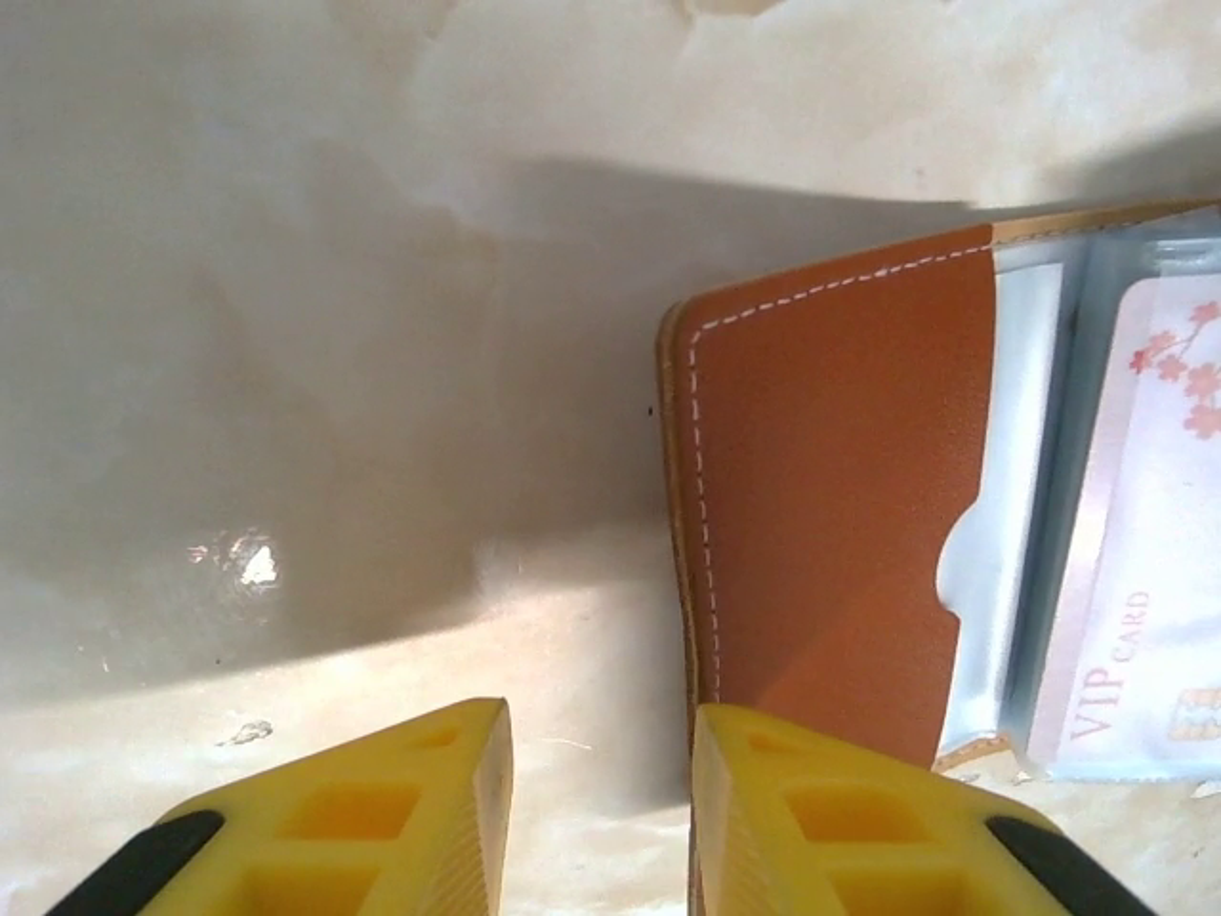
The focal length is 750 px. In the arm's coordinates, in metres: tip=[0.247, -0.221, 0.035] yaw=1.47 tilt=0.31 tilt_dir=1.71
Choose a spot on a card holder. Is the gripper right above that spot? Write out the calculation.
Card holder: at (821, 497)
Where the gripper would land: (560, 638)
Error right in the picture ≈ 0.036 m
Error up in the picture ≈ 0.023 m
Picture right, in the arm's axes = (cos(yaw), sin(yaw)) = (cos(1.47), sin(1.47)) = (0.101, 0.995)
Picture up, in the arm's axes = (-sin(yaw), cos(yaw)) = (-0.995, 0.101)
Move = error right · picture right + error up · picture up = 0.036 · (0.101, 0.995) + 0.023 · (-0.995, 0.101) = (-0.019, 0.038) m
Goal = tip + move = (0.247, -0.221) + (-0.019, 0.038) = (0.228, -0.183) m
Distance to move = √((-0.019)² + 0.038²) = 0.042 m
Lined up (within 0.02 m)? 0.042 ≥ 0.02, so no
